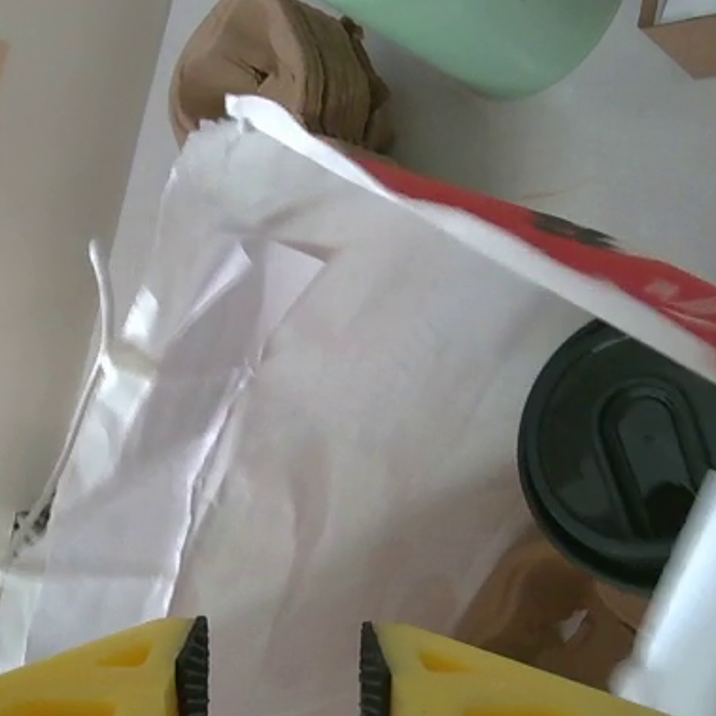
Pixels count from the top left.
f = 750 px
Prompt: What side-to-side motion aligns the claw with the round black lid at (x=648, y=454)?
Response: 102 millimeters right or so.

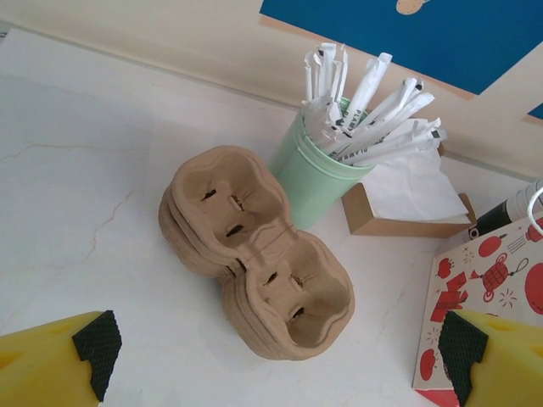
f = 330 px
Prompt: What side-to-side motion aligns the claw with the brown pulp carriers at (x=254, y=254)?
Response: 19 millimeters left or so.

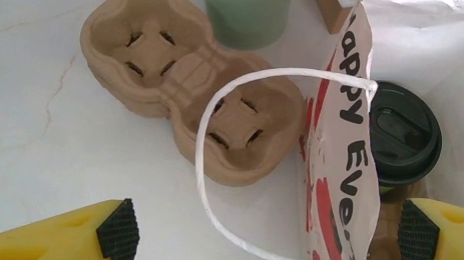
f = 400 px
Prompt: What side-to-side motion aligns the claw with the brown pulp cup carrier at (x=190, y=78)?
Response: 64 millimeters left or so.

